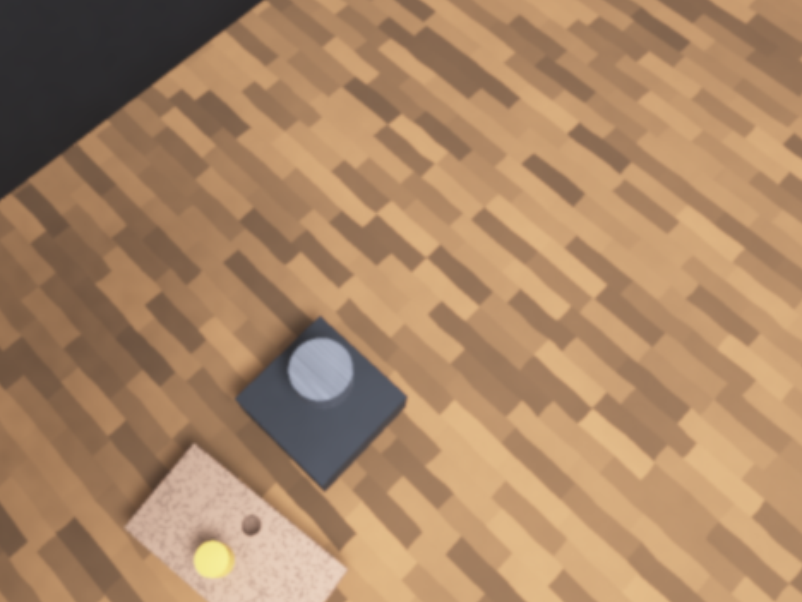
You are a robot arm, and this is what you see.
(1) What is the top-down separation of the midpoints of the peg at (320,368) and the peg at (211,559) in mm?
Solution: 111
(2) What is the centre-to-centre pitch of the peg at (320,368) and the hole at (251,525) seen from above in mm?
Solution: 88
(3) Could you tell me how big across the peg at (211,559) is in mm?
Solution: 17
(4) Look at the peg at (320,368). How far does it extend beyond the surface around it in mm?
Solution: 23
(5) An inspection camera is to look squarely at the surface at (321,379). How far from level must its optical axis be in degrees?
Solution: 90
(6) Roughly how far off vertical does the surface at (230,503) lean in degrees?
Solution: 90
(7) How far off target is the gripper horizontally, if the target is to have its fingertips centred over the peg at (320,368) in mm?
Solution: 117
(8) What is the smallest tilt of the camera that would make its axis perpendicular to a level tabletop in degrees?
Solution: 20
